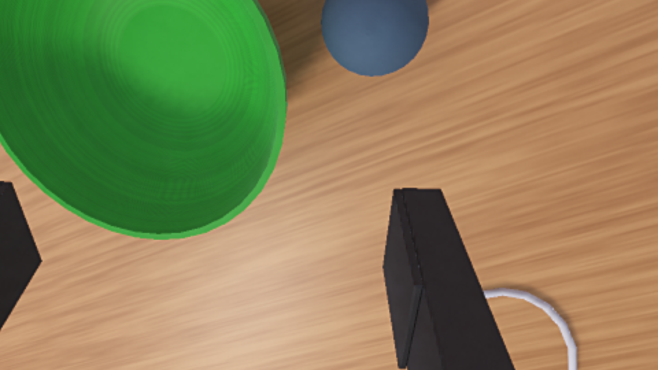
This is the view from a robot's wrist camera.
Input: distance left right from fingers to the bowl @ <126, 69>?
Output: Left 6.8 cm.
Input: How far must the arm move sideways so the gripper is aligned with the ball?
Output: Right 4.0 cm.
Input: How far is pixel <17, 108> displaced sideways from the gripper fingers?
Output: Left 10.9 cm.
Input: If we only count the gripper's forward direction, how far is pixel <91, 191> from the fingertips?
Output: Approximately 11.5 cm.
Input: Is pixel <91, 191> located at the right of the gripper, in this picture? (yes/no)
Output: No.
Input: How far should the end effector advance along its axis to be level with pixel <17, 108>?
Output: Approximately 12.7 cm.
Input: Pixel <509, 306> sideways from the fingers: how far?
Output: Right 11.8 cm.
